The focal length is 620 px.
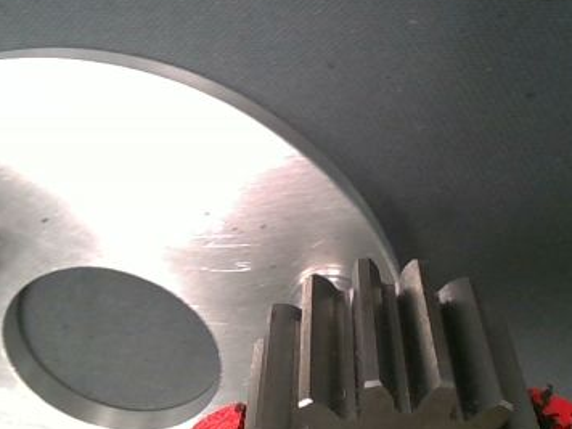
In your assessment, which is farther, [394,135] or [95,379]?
[95,379]

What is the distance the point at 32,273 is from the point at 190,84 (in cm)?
5.6

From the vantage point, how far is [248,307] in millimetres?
136

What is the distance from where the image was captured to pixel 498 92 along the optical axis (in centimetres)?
11.5

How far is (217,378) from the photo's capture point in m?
0.15

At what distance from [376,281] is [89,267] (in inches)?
3.10

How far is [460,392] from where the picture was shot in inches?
3.00

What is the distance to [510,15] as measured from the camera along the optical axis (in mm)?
109

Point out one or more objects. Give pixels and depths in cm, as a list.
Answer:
- smaller gear (376,420): 7.4 cm

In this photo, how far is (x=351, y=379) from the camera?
78 millimetres

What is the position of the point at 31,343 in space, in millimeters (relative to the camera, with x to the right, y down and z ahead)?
(-63, 32, 157)

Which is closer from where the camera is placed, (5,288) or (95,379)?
(5,288)

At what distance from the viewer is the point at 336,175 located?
123 millimetres

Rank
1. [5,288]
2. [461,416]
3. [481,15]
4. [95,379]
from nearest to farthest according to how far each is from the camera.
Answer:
1. [461,416]
2. [481,15]
3. [5,288]
4. [95,379]

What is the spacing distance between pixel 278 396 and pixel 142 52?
0.07 meters

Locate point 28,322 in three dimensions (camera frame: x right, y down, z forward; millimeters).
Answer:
(-62, 26, 153)

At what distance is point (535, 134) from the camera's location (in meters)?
0.12
